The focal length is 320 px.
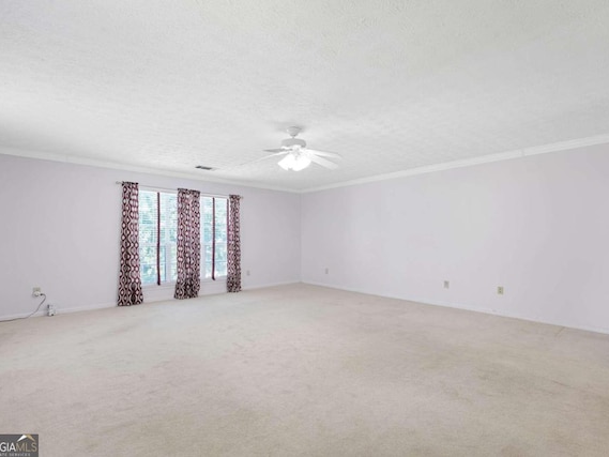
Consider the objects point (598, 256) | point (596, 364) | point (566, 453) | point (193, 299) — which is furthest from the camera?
point (193, 299)

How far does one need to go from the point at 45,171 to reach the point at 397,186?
6152 millimetres

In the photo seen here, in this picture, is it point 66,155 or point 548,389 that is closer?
point 548,389

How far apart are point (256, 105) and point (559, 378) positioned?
3.74m

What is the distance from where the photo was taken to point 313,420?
223 cm

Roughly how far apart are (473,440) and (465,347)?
1818 millimetres

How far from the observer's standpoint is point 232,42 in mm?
2155

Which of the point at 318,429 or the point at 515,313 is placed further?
the point at 515,313

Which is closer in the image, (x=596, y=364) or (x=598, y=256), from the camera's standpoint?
(x=596, y=364)

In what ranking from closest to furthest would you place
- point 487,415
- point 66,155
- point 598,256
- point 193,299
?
point 487,415
point 598,256
point 66,155
point 193,299

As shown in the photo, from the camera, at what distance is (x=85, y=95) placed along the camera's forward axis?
119 inches

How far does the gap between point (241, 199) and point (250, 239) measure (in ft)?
3.19

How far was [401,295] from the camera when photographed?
21.1 feet

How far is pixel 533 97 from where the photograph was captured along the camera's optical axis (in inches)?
118

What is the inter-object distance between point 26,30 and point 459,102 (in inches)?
134

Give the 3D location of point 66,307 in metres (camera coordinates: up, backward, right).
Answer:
(-1.30, -5.42, -3.89)

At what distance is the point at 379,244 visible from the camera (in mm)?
6884

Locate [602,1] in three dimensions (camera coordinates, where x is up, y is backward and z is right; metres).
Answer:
(1.25, -1.74, 1.64)

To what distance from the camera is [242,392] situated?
2635mm

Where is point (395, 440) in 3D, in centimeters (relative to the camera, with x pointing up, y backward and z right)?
(-131, -199, 56)

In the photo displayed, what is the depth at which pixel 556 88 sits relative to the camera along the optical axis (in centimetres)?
279

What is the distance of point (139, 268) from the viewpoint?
6.05 m

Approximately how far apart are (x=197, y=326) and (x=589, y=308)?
529 cm
